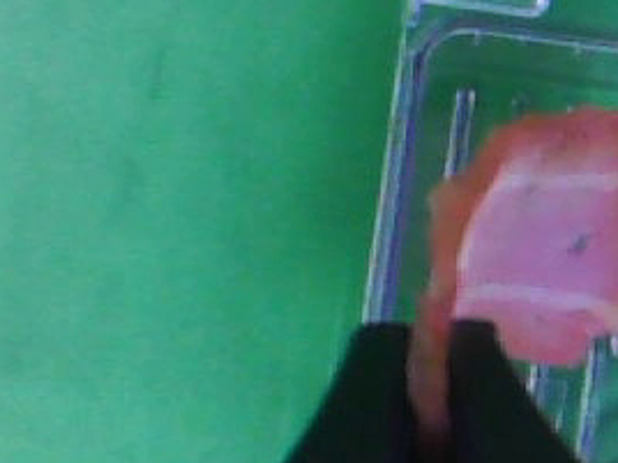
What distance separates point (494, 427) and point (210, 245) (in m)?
0.131

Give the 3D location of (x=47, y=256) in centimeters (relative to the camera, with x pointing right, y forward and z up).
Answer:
(-4.8, 22.0, -0.4)

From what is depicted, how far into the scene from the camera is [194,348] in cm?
22.3

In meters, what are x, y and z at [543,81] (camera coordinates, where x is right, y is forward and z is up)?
(0.045, 0.216, 0.029)

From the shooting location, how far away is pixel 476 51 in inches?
8.48

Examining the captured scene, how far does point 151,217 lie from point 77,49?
0.112ft

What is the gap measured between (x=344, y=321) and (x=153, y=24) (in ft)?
0.221

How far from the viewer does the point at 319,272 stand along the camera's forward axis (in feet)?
0.727

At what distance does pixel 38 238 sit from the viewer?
0.219 metres

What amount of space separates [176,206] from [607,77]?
87 mm

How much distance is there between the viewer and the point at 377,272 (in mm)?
221

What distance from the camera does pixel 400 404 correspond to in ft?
0.329

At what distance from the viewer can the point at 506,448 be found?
0.300 feet

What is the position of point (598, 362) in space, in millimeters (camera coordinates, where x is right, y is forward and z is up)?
(57, 225, -26)

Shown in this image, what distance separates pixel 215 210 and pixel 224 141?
13 millimetres

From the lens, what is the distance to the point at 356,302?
0.223 metres

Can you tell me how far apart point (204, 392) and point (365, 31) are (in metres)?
0.075

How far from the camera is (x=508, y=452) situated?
0.298 ft
